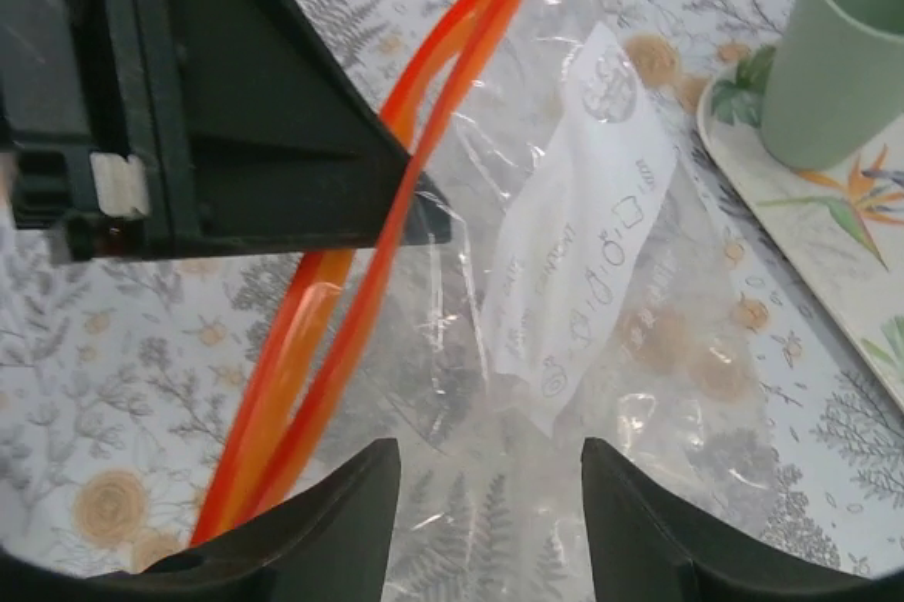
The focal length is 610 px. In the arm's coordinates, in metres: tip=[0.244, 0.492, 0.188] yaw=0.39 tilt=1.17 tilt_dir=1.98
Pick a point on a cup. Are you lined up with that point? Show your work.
Cup: pixel (864, 77)
Going straight down, the gripper lands at: (507, 510)
Offset right in the picture ≈ 0.160 m
Offset up in the picture ≈ 0.180 m
Picture right, in the arm's axes = (cos(yaw), sin(yaw)) = (cos(0.39), sin(0.39)) = (0.925, 0.380)
Picture up, in the arm's axes = (-sin(yaw), cos(yaw)) = (-0.380, 0.925)
Move = offset right × picture right + offset up × picture up = 0.160 × (0.925, 0.380) + 0.180 × (-0.380, 0.925) = (0.080, 0.227) m
New position = tip + move = (0.244, 0.492) + (0.080, 0.227) = (0.324, 0.719) m
Distance to move = √(0.080² + 0.227²) = 0.241 m
Lined up (within 0.02 m)? 0.241 ≥ 0.02, so no
